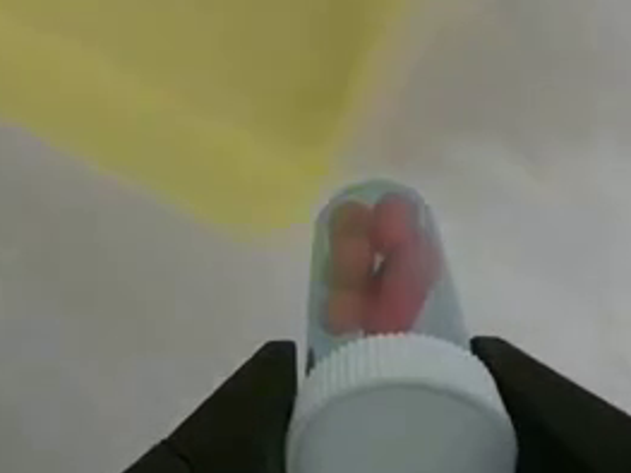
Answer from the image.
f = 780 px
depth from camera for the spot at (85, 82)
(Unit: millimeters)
285 millimeters, roughly.
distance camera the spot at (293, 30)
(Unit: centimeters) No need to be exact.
26 centimeters.
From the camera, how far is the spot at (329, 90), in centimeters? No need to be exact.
Its depth is about 26 centimeters.
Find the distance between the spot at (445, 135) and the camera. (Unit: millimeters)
Depth: 251 millimeters.
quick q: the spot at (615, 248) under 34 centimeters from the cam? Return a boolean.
true
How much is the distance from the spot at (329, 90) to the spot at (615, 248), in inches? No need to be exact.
4 inches
